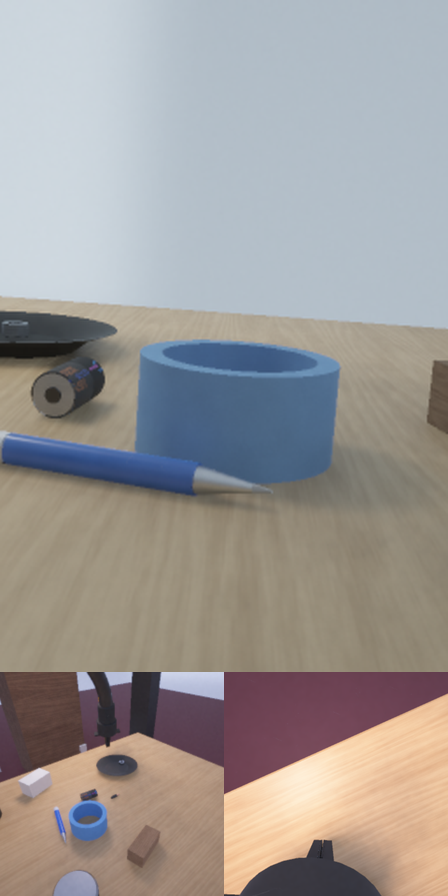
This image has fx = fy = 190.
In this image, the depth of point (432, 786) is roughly 20.9 centimeters.
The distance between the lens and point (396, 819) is 20.6 centimeters.
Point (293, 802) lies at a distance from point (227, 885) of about 11.1 centimeters.
